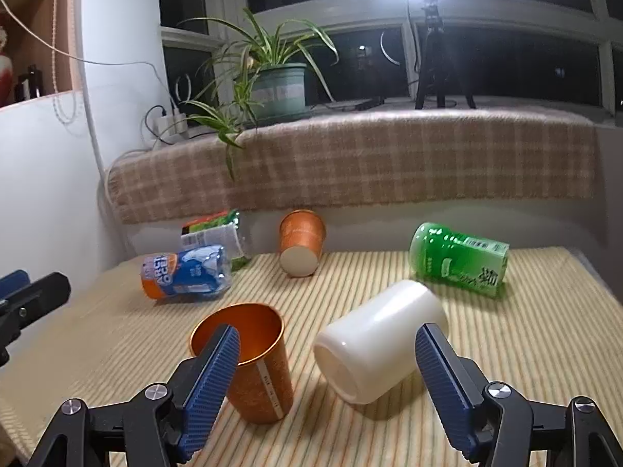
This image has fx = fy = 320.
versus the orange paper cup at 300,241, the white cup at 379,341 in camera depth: closer
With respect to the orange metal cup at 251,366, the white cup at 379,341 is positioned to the right in the frame.
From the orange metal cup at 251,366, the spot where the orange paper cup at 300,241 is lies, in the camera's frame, 1 centimetre right, 8 centimetres up and 22 centimetres forward.
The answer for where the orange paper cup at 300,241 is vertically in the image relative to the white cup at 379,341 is up.
